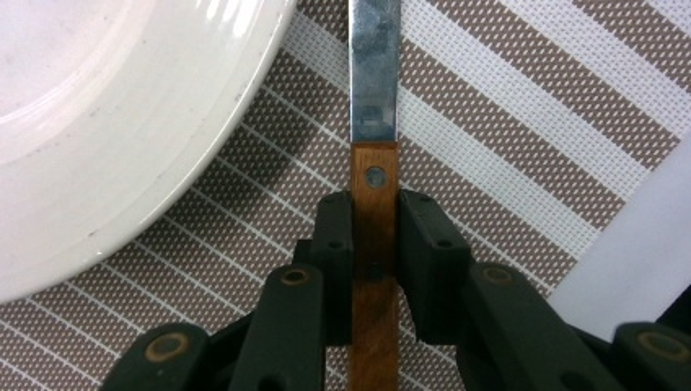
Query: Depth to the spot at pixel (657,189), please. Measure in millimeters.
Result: 107 millimeters
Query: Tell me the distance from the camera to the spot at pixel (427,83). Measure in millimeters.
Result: 104 millimeters
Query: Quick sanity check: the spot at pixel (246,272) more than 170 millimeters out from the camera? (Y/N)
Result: N
